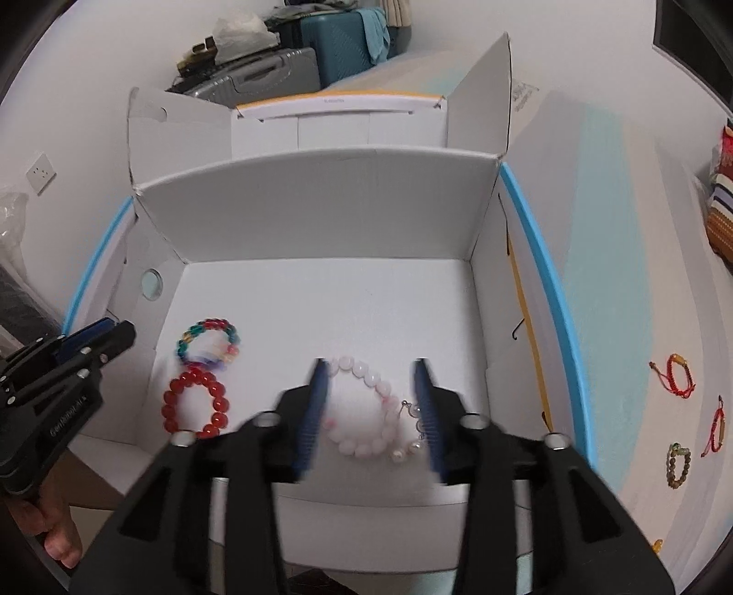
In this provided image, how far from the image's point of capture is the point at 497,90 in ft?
0.55

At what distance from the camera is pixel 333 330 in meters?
0.24

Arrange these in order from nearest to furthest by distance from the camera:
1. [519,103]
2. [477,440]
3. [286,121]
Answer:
[477,440], [286,121], [519,103]

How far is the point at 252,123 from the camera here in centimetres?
35.5

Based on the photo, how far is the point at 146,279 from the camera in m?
0.22

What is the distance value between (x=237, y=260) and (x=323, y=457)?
0.722 ft

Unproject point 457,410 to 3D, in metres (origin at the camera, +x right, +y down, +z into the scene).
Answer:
(0.028, 0.037, 0.086)

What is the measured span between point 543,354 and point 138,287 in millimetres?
335

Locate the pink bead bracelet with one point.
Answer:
(362, 408)

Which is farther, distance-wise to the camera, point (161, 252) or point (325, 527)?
point (161, 252)

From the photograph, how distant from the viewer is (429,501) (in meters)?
0.16

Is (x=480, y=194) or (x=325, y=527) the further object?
(x=480, y=194)

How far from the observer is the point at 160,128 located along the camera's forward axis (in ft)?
0.67

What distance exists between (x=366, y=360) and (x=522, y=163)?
0.43 meters

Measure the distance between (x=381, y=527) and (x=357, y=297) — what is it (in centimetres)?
19.6

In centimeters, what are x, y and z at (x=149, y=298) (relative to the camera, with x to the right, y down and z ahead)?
(-23.4, 0.0, 22.4)

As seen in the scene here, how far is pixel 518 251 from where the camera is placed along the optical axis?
156mm

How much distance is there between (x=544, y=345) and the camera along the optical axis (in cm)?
12.4

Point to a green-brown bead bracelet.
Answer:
[678, 465]
